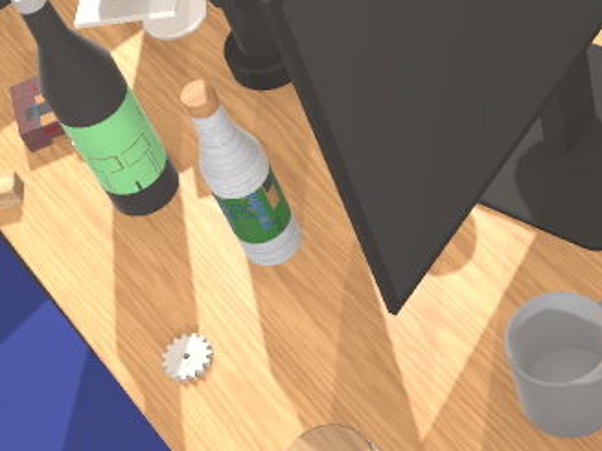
**Question:** How far from the bottle at (242, 179) is the spot at (536, 183) (feet)?
**Answer:** 0.9

**Question:** please estimate depth for the bottle at (242, 179)
(in feet)
**Answer:** 3.9

**Question:** For the log: distance between the spot at (564, 8) and the mug at (566, 354) (feet)?
**Answer:** 1.0

**Question:** In this picture, how far from the camera is the mug at (566, 354) (feet)?
**Answer:** 3.8

**Question:** What's the z-distance of the spot at (512, 199) from the camera (feet)?
**Answer:** 4.1

**Question:** how far away is the spot at (536, 183) from the camera in this shot
(in feet)
**Answer:** 4.1

